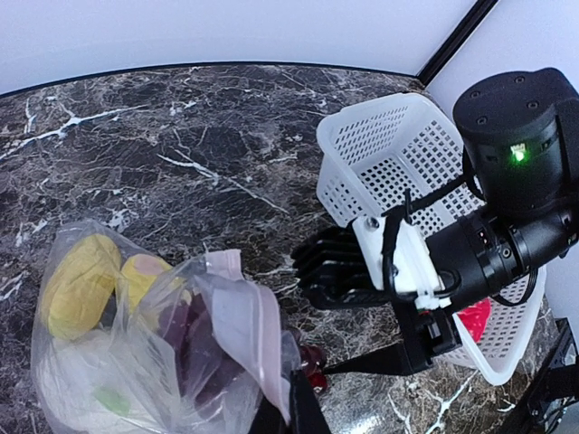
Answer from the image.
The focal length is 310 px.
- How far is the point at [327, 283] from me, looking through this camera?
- Approx. 0.128 m.
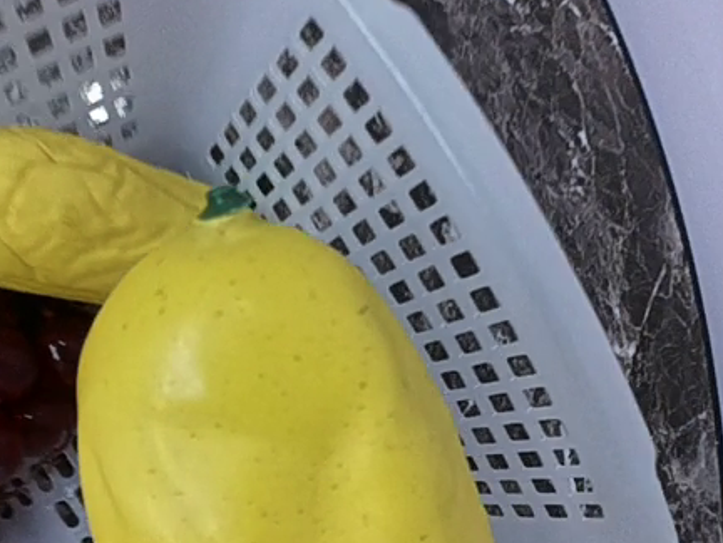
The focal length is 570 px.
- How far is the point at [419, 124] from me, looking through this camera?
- Approx. 0.136 m.
